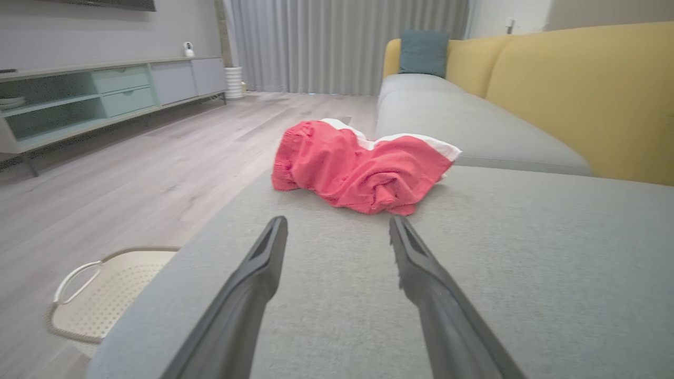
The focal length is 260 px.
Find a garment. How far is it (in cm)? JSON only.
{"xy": [370, 177], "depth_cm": 32.7}
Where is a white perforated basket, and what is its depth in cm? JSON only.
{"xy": [82, 315], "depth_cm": 52.9}
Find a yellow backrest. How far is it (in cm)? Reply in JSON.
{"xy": [581, 79], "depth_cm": 74.8}
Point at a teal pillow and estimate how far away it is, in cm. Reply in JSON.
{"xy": [424, 42], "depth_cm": 247.5}
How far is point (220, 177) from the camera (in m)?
1.324
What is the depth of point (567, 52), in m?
0.834
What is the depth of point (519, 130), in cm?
78.8
